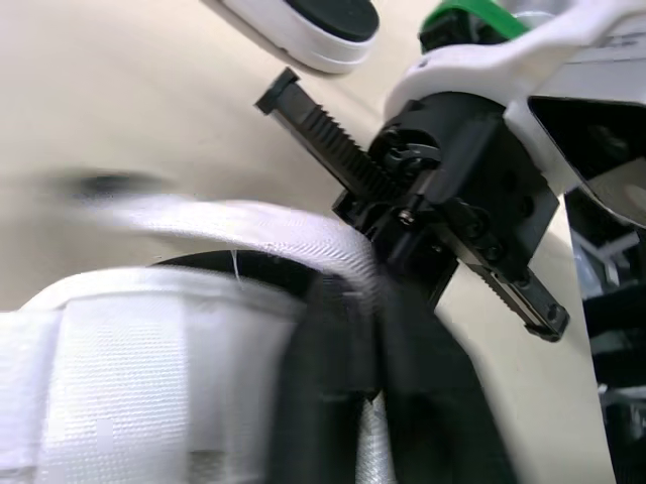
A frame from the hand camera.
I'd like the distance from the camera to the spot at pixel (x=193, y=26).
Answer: From the lens, the spot at pixel (x=193, y=26) is about 200 millimeters away.
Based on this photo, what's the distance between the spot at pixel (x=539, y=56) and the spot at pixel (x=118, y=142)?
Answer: A straight line from the spot at pixel (x=539, y=56) to the spot at pixel (x=118, y=142) would be 140 millimeters long.
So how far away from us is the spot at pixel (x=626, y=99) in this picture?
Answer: Relative to the camera, the spot at pixel (x=626, y=99) sits at a depth of 73 millimeters.
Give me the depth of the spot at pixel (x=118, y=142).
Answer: The range from the camera to the spot at pixel (x=118, y=142) is 148 millimeters.
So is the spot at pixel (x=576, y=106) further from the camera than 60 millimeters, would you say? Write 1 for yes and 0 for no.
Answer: 1
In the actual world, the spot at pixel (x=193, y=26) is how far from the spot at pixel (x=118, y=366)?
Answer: From the spot at pixel (x=193, y=26) to the spot at pixel (x=118, y=366) it is 182 millimeters.
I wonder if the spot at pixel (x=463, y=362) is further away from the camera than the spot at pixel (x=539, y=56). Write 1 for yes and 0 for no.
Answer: 0
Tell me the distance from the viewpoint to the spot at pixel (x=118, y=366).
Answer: The spot at pixel (x=118, y=366) lies at roughly 81 millimeters from the camera.
